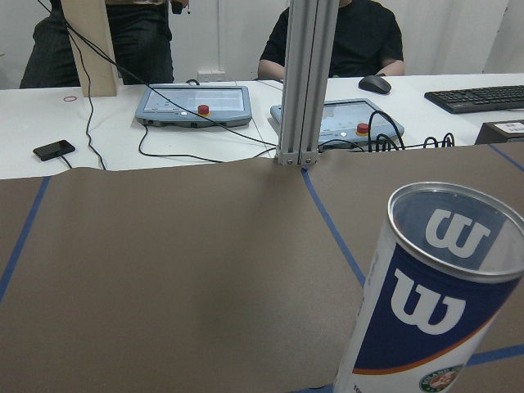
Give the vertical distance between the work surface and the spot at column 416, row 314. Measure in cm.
17.2 cm
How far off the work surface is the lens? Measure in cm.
33.6 cm
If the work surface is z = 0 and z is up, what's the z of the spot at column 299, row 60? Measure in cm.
17.7 cm
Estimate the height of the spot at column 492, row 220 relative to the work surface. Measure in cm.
20.0 cm
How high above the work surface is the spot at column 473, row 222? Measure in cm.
19.2 cm
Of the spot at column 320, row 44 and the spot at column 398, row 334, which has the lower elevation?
The spot at column 398, row 334
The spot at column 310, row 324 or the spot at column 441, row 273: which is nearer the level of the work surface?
The spot at column 310, row 324
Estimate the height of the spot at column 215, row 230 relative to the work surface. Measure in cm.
0.0 cm
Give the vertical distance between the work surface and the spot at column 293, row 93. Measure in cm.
12.9 cm
